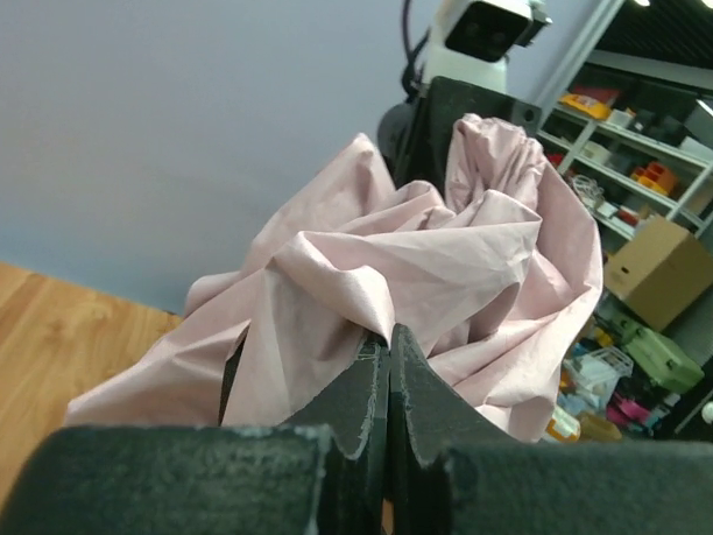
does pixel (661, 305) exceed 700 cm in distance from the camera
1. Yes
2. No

2. No

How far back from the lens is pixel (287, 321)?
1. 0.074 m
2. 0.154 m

2. 0.154 m

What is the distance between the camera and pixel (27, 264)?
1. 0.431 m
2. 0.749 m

2. 0.749 m

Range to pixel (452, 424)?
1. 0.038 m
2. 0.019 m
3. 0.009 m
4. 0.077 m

4. 0.077 m

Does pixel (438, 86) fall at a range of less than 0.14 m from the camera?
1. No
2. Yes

1. No

